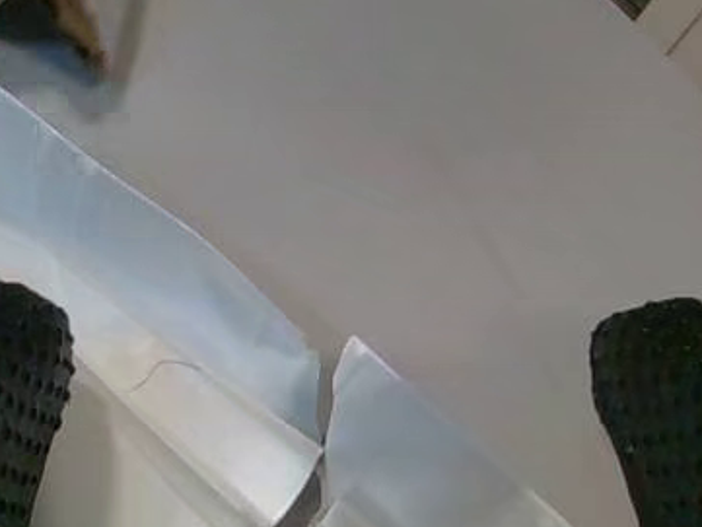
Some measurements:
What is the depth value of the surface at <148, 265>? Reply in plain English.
Close to 13.7 centimeters.

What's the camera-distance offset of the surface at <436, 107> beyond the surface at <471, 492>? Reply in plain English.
14.8 centimeters farther.

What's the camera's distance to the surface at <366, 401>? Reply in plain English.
Around 12.7 centimeters.

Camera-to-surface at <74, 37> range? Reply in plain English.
Roughly 18.5 centimeters from the viewpoint.

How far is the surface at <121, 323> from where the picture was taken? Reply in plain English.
13.3 centimeters.

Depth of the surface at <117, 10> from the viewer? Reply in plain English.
Approximately 20.3 centimeters.

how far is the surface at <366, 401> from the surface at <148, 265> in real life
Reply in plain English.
Around 4.5 centimeters.

